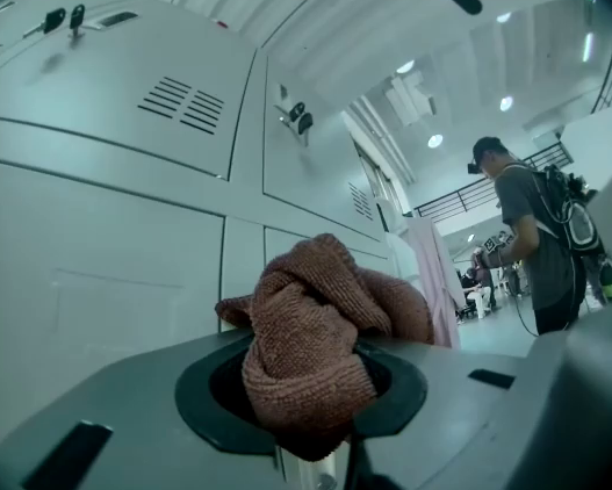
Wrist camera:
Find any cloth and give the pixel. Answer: 315,334
